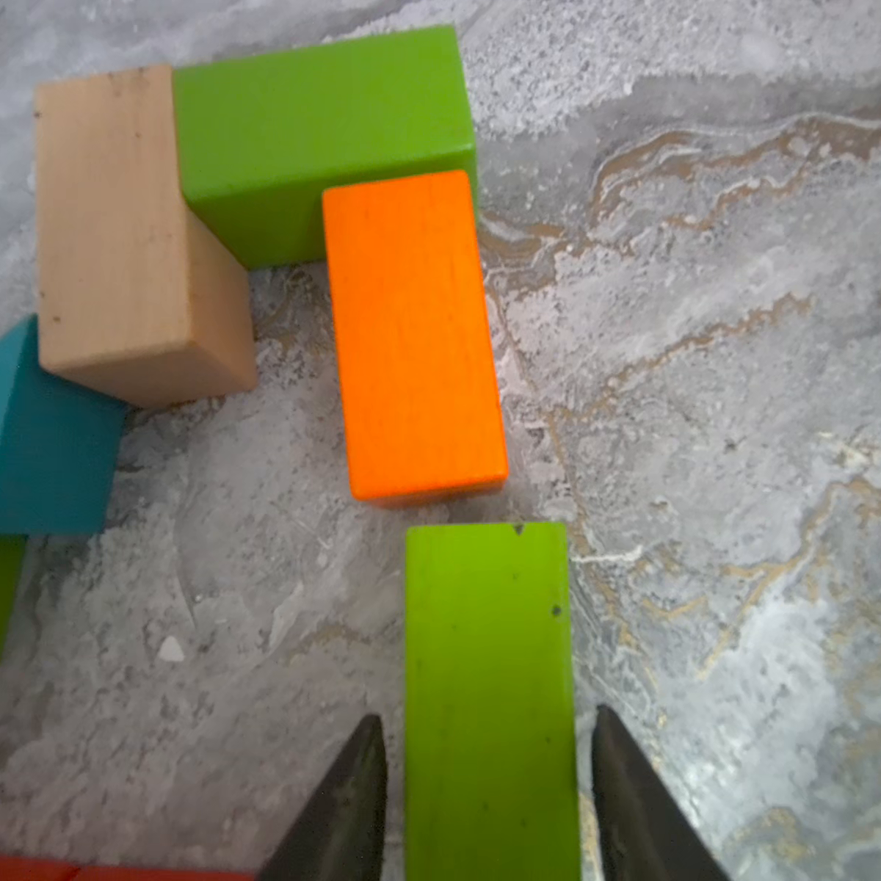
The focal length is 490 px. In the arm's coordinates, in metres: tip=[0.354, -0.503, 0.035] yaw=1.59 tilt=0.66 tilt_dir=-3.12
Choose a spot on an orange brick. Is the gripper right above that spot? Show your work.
Orange brick: at (413, 336)
Where the gripper would land: (488, 729)
Gap right in the image ≈ -0.014 m
Gap up in the image ≈ 0.069 m
Image right, in the arm's axes = (cos(yaw), sin(yaw)) = (cos(1.59), sin(1.59)) = (-0.019, 1.000)
Image up, in the arm's axes = (-sin(yaw), cos(yaw)) = (-1.000, -0.019)
Move = gap right × image right + gap up × image up = -0.014 × (-0.019, 1.000) + 0.069 × (-1.000, -0.019) = (-0.069, -0.015) m
New position = tip + move = (0.354, -0.503) + (-0.069, -0.015) = (0.285, -0.518) m
Length of the move = √((-0.069)² + (-0.015)²) = 0.071 m
Lined up (within 0.02 m)? 0.071 ≥ 0.02, so no
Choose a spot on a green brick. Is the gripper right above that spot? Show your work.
Green brick: at (487, 670)
Where the gripper would land: (488, 729)
Gap right in the image ≈ -0.001 m
Gap up in the image ≈ 0.012 m
Image right, in the arm's axes = (cos(yaw), sin(yaw)) = (cos(1.59), sin(1.59)) = (-0.019, 1.000)
Image up, in the arm's axes = (-sin(yaw), cos(yaw)) = (-1.000, -0.019)
Move = gap right × image right + gap up × image up = -0.001 × (-0.019, 1.000) + 0.012 × (-1.000, -0.019) = (-0.012, -0.001) m
New position = tip + move = (0.354, -0.503) + (-0.012, -0.001) = (0.342, -0.504) m
Length of the move = √((-0.012)² + (-0.001)²) = 0.012 m
Lined up (within 0.02 m)? 0.012 < 0.02, so yes
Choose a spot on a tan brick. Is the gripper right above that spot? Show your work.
Tan brick: at (116, 228)
Where the gripper would land: (488, 729)
Gap right in the image ≈ -0.072 m
Gap up in the image ≈ 0.089 m
Image right, in the arm's axes = (cos(yaw), sin(yaw)) = (cos(1.59), sin(1.59)) = (-0.019, 1.000)
Image up, in the arm's axes = (-sin(yaw), cos(yaw)) = (-1.000, -0.019)
Move = gap right × image right + gap up × image up = -0.072 × (-0.019, 1.000) + 0.089 × (-1.000, -0.019) = (-0.088, -0.074) m
New position = tip + move = (0.354, -0.503) + (-0.088, -0.074) = (0.266, -0.577) m
Length of the move = √((-0.088)² + (-0.074)²) = 0.115 m
Lined up (within 0.02 m)? 0.115 ≥ 0.02, so no
